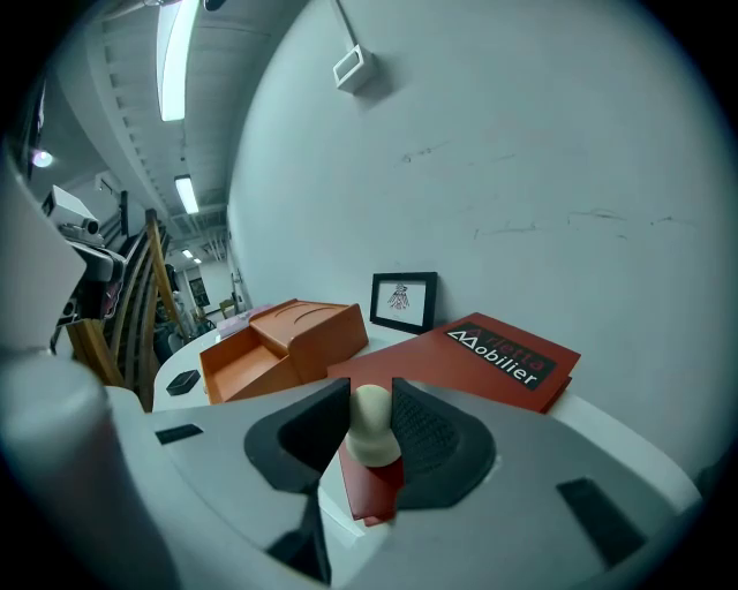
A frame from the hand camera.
- Which is more close to camera, the spot at pixel (479, 385) or the spot at pixel (248, 220)?
- the spot at pixel (479, 385)
- Which is closer to the camera if you compare the spot at pixel (525, 214) and the spot at pixel (497, 308)?
- the spot at pixel (525, 214)
- Please verify whether the lens is less than 1 m from the spot at pixel (234, 222). Answer yes or no.
- no
- Estimate the true distance between the spot at pixel (525, 214) and the spot at pixel (497, 308).
- 0.14 m
- Who's closer to the camera, the spot at pixel (208, 281) or the spot at pixel (223, 199)?
- the spot at pixel (223, 199)
